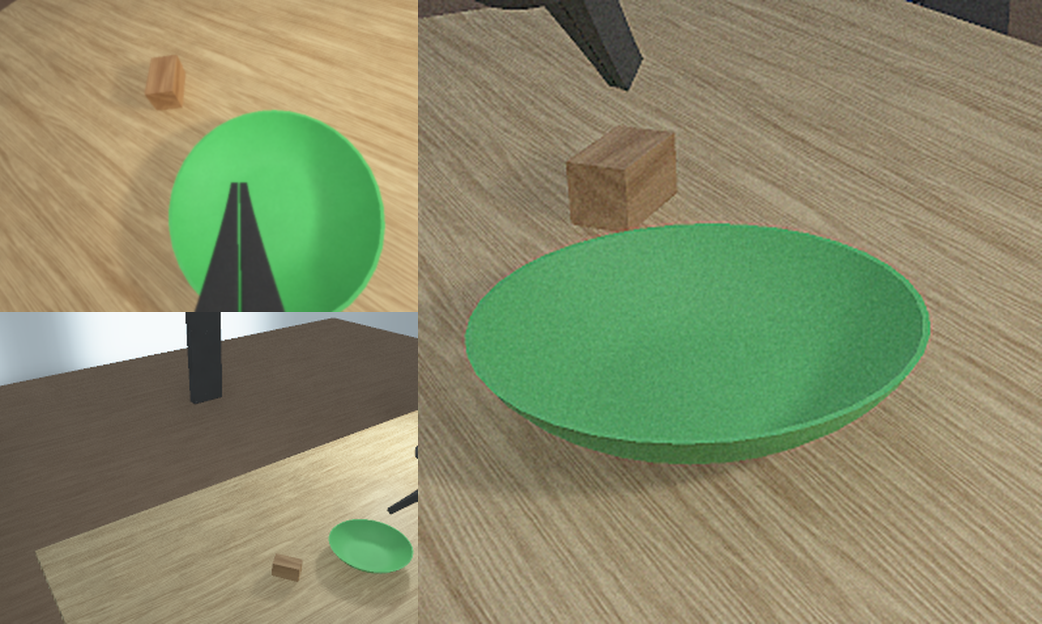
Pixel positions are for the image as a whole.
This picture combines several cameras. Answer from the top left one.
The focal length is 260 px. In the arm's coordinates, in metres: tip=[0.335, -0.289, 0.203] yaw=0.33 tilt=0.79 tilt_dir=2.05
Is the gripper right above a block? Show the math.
Block: pixel (165, 83)
Going straight down, the gripper lands at: (261, 233)
Offset right in the image ≈ -0.109 m
Offset up in the image ≈ 0.174 m
Image right, in the arm's axes = (cos(yaw), sin(yaw)) = (cos(0.33), sin(0.33)) = (0.946, 0.324)
Image up, in the arm's axes = (-sin(yaw), cos(yaw)) = (-0.324, 0.946)
Move = offset right × image right + offset up × image up = -0.109 × (0.946, 0.324) + 0.174 × (-0.324, 0.946) = (-0.159, 0.129) m
Goal = tip + move = (0.335, -0.289) + (-0.159, 0.129) = (0.176, -0.160) m
Length of the move = √((-0.159)² + 0.129²) = 0.205 m
Lined up (within 0.02 m)? 0.205 ≥ 0.02, so no
